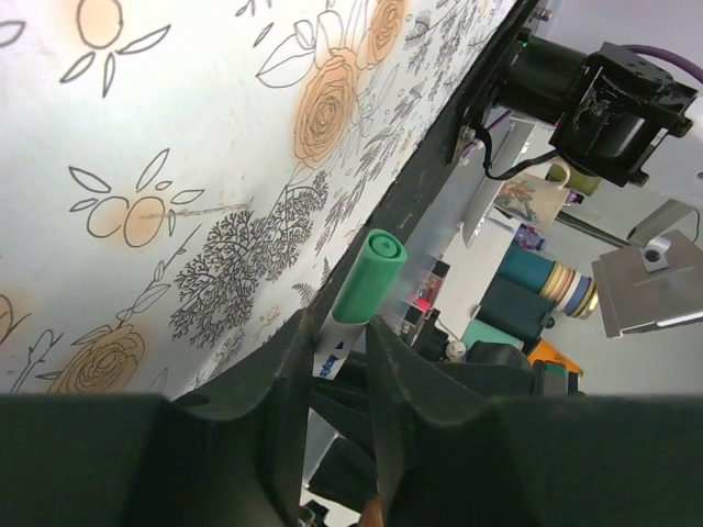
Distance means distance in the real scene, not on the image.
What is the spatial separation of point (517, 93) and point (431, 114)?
0.152 m

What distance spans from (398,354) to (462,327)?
8.367 feet

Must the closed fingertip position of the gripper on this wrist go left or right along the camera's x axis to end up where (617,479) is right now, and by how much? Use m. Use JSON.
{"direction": "right", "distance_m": 0.021}

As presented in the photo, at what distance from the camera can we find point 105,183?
0.083 m

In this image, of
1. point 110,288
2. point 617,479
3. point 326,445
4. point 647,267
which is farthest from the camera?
point 647,267

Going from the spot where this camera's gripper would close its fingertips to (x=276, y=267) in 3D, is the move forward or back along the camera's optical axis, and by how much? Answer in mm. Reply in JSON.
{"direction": "forward", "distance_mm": 23}

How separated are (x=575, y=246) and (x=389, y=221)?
3031 millimetres

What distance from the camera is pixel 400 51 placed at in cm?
17.8

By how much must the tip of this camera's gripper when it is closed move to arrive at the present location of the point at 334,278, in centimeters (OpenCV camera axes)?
(-0.4, -1.1, 11.0)

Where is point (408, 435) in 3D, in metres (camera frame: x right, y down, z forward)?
(0.009, 0.023, 0.060)

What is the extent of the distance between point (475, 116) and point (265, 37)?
0.300 meters

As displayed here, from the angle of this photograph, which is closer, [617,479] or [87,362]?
[617,479]

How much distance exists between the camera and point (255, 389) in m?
0.080

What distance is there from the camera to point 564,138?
0.363 meters

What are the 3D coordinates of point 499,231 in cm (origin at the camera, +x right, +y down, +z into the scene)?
(99.2, -23.1, 273.0)

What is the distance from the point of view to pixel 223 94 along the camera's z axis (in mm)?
100

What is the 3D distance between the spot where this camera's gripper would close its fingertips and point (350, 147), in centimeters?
7.6

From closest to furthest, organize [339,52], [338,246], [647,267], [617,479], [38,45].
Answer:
[617,479] → [38,45] → [339,52] → [338,246] → [647,267]

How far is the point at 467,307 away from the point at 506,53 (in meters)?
2.338

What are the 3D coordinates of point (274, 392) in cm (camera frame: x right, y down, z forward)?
(-1.3, 2.3, 8.0)

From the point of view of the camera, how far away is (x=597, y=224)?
2948 millimetres

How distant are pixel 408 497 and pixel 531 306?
2.773 metres

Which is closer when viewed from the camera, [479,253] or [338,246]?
[338,246]

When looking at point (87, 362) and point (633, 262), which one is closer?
point (87, 362)

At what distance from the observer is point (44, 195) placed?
0.073m

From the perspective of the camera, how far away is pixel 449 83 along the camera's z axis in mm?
272

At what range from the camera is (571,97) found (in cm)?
35.0
